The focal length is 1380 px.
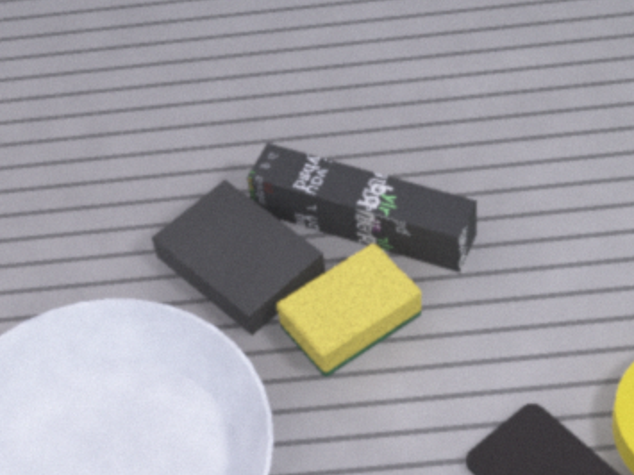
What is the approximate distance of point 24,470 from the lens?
3.129 ft

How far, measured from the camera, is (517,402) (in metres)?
0.962

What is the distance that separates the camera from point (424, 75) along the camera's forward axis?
1.160 meters

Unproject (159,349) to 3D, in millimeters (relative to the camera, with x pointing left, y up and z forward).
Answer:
(114, -81, 993)

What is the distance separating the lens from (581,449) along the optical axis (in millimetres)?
927

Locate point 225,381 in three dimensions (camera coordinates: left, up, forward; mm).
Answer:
(64, -101, 965)

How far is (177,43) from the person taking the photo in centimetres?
120.7

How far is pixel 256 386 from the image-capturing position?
93.5cm

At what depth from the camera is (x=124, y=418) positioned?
3.193 ft

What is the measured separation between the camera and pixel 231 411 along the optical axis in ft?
3.159

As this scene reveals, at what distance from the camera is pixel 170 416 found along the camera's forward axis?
97.1 cm
